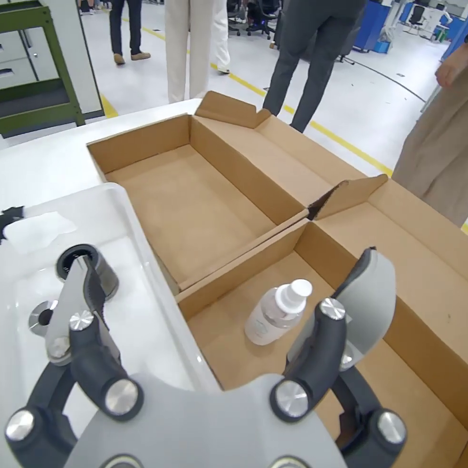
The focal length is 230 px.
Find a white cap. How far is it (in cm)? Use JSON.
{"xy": [291, 297], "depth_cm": 17.7}
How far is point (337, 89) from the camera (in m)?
2.203
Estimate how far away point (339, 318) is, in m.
0.080
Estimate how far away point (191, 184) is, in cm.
42.6
